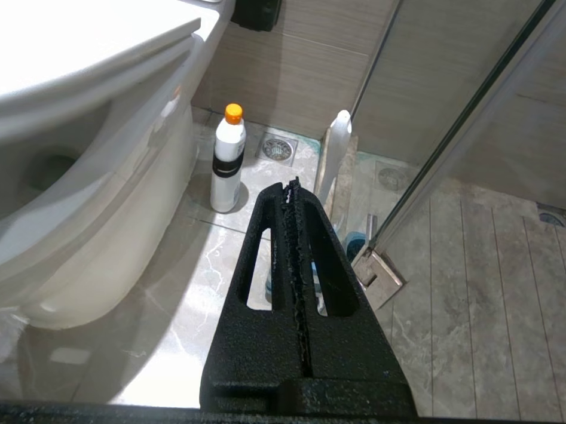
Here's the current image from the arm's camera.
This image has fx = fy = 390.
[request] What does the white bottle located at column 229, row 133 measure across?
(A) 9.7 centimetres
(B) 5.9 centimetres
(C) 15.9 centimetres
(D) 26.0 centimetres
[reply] B
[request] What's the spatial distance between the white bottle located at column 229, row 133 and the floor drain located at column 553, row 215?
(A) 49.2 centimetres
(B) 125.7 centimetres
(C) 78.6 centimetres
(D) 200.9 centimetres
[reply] C
